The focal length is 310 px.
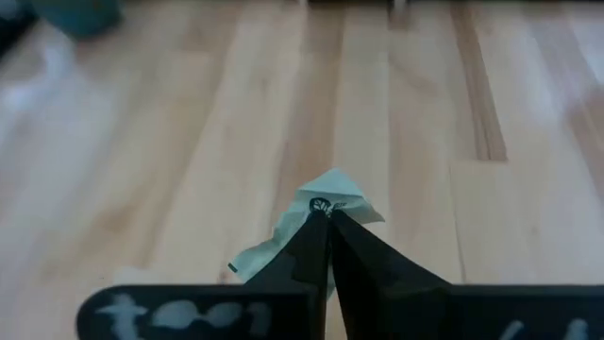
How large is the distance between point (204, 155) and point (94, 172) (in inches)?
3.45

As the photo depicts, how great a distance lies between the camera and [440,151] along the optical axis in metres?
0.231

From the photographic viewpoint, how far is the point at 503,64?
0.277m

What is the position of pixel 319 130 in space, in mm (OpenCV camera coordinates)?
(12, -34, 248)

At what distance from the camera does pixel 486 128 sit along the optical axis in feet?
0.784

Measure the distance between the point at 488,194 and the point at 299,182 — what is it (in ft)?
0.432

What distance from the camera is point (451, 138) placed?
0.237 meters

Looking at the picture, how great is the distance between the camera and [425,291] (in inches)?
1.67

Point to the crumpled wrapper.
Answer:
[319, 205]

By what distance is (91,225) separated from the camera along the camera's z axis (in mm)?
215

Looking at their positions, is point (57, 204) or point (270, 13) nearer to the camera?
point (57, 204)

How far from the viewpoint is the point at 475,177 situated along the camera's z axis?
217mm

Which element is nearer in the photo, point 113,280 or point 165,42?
point 113,280

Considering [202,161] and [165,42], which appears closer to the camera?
[202,161]

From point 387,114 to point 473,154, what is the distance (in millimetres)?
72

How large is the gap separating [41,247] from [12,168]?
0.088 meters

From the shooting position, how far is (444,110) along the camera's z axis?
0.252 m

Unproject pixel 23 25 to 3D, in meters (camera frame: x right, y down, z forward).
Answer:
(-0.318, -0.168, 0.343)
